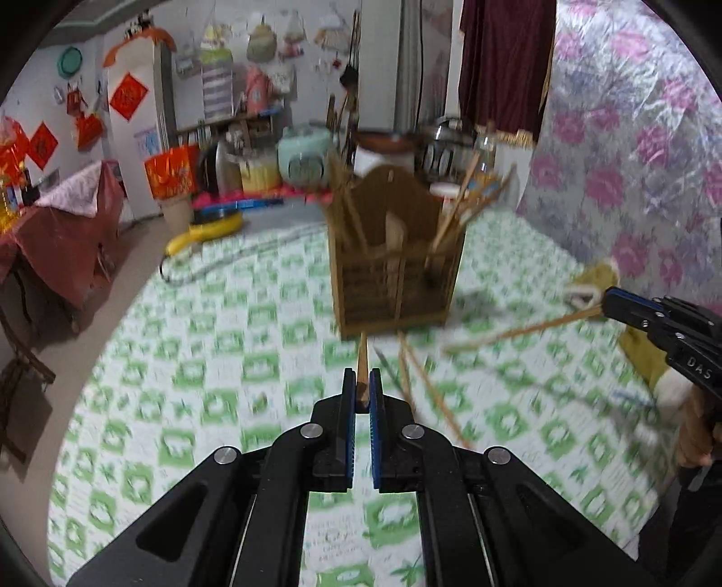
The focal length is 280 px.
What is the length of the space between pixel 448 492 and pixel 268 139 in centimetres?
229.2

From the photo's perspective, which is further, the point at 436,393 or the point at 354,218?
the point at 354,218

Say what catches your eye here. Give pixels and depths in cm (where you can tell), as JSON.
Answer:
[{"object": "floral cover", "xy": [632, 158]}, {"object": "kettle", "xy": [227, 167], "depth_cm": 84.2}, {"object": "green-and-white tablecloth", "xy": [226, 361], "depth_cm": 29.8}, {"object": "wooden utensil holder", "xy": [393, 280], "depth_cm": 30.2}]

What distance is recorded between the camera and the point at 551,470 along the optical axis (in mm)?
187

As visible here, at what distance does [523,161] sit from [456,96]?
557 millimetres

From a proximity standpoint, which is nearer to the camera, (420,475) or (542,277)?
(420,475)

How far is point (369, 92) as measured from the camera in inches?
68.54

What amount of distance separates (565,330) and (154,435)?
55.6cm

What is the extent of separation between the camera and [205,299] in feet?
1.298

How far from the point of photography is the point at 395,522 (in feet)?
0.556

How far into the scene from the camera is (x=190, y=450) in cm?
20.2

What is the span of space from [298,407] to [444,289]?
215 millimetres

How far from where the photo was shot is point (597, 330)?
339 millimetres

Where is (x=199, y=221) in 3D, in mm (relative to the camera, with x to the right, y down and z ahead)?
(-435, -228, 623)

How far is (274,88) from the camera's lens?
160.6 centimetres

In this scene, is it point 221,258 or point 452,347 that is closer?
point 452,347

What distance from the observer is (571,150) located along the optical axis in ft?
1.619

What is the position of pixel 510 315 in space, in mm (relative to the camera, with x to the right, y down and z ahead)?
(220, 12, 372)
